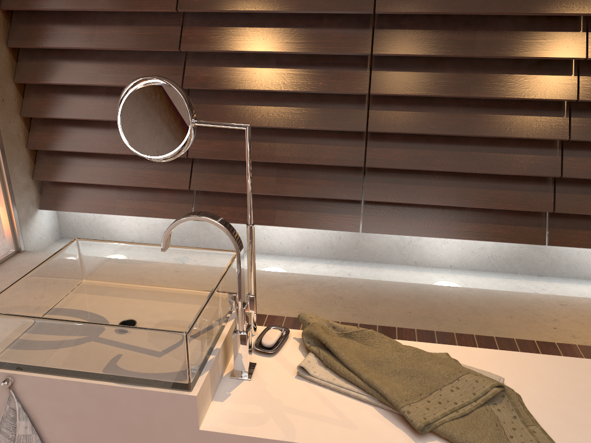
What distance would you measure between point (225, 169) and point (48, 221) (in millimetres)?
1260

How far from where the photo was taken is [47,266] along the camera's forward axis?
1.13 metres

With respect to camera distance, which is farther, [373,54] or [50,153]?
[50,153]

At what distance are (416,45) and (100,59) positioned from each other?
1.68 metres

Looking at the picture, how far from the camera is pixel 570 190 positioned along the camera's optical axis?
2.64m

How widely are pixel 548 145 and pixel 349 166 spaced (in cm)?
101

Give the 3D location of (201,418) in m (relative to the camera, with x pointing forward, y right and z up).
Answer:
(0.95, -0.17, -0.37)

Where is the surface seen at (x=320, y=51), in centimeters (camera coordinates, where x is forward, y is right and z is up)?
(253, 12, 84)

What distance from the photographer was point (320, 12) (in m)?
2.48

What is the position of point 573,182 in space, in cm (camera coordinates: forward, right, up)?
(264, 144, 20)

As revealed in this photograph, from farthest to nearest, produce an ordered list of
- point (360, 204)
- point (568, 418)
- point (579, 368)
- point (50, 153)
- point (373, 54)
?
1. point (50, 153)
2. point (360, 204)
3. point (373, 54)
4. point (579, 368)
5. point (568, 418)

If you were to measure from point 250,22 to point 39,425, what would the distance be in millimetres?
2154

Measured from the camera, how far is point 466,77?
251 cm

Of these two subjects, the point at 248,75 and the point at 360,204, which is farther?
the point at 360,204

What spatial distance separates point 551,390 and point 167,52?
243 cm

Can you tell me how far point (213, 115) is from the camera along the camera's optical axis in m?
2.76

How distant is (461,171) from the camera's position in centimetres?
264

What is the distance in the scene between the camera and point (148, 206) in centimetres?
304

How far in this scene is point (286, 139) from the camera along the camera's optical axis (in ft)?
9.14

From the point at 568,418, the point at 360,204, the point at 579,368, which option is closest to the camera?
the point at 568,418

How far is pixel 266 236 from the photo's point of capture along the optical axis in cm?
315

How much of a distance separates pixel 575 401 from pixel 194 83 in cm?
228

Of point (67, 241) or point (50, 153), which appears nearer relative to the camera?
point (50, 153)
